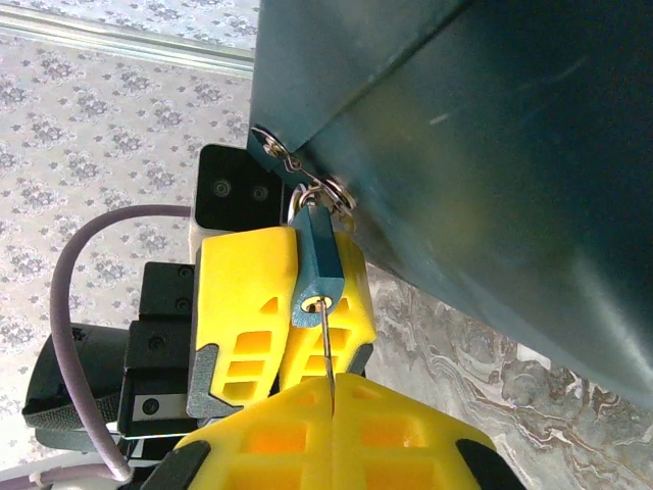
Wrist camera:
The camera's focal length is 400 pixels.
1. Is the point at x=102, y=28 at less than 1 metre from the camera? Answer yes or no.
Yes.
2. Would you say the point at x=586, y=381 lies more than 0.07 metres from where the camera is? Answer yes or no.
Yes.
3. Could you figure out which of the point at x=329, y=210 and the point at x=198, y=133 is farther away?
The point at x=198, y=133.
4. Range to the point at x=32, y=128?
0.685 metres.
